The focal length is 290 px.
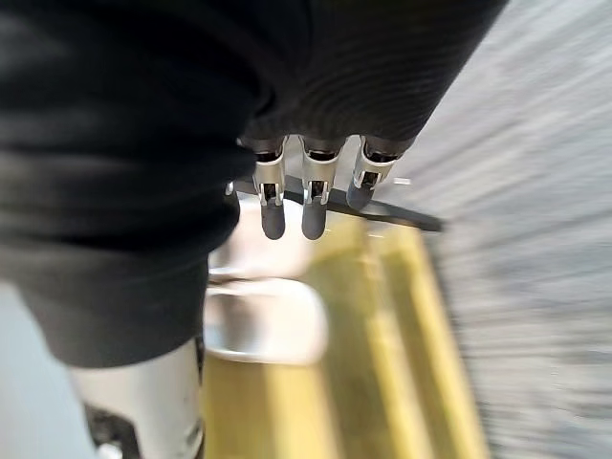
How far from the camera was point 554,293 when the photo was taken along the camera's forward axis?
0.455 meters

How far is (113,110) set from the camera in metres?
0.038

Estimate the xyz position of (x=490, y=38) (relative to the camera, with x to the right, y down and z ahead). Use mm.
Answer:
(354, -374, 521)

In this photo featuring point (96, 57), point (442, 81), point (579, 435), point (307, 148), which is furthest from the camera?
point (579, 435)

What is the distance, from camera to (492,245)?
0.519 meters

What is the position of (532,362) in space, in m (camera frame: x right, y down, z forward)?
(0.391, 0.203, 0.474)

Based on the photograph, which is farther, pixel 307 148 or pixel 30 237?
pixel 307 148

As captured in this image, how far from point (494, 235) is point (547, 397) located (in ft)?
0.900

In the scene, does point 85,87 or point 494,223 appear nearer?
point 85,87

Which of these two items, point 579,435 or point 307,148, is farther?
point 579,435

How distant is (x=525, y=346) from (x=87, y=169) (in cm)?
63.4

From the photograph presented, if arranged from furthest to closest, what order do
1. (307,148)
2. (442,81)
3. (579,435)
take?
(579,435) → (307,148) → (442,81)

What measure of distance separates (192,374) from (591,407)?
0.622 m

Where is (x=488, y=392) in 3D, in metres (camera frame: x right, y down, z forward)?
(0.348, 0.276, 0.521)

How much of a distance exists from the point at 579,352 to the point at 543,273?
126 mm

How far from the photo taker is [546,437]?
1.492 feet

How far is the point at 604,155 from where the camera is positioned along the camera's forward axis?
1.340ft

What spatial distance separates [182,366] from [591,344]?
1.970ft

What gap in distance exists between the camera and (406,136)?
8.5 cm

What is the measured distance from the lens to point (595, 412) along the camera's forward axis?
412 mm

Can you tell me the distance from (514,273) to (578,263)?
8.4cm

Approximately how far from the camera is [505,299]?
504mm

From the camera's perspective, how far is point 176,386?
0.215 feet
